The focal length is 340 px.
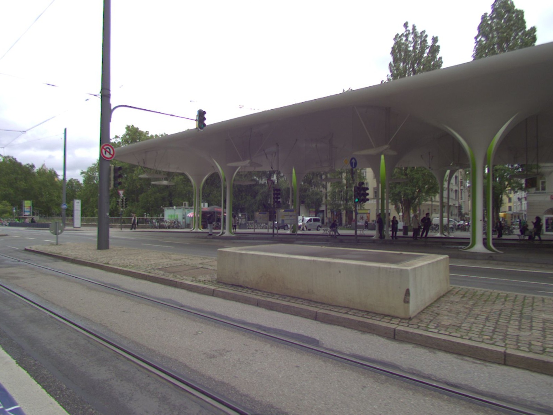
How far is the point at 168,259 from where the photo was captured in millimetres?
9885

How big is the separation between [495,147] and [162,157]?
25.5m

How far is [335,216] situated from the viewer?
6461cm

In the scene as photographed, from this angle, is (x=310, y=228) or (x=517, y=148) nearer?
(x=517, y=148)

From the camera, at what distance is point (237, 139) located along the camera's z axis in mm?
22464

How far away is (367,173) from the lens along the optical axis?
64980 millimetres

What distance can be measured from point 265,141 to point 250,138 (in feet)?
5.34

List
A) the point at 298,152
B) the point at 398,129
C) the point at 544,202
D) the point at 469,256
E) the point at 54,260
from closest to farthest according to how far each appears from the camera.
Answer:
the point at 54,260 → the point at 469,256 → the point at 398,129 → the point at 298,152 → the point at 544,202

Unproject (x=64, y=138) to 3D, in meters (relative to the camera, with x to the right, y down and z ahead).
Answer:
(-25.72, -8.07, 40.42)

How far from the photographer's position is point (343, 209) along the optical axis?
184 ft

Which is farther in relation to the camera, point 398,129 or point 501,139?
point 398,129

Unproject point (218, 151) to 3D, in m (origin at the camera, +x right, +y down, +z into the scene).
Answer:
(-4.08, -3.80, 23.99)

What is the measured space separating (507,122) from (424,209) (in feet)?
182

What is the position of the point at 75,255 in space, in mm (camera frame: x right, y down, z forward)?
(-6733, 1558, 11191)

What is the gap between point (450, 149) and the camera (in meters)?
28.4

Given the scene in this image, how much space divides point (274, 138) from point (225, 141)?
3658 millimetres

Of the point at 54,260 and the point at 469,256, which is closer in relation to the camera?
the point at 54,260

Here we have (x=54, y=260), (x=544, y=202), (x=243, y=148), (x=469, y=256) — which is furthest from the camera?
(x=544, y=202)

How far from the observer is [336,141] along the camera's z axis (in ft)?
80.2

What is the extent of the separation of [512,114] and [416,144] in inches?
339

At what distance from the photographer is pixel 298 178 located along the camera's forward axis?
32834 mm

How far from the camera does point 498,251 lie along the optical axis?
15.4m

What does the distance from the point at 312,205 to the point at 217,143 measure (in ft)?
125
